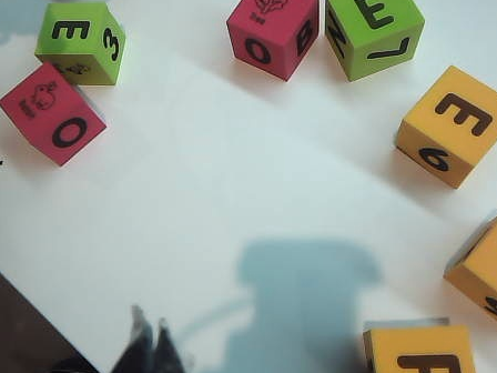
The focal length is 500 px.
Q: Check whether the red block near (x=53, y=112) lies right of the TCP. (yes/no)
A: No.
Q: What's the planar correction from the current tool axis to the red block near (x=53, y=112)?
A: Left by 10.7 centimetres; down by 9.7 centimetres.
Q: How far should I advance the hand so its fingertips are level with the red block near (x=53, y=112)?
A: 27.2 centimetres.
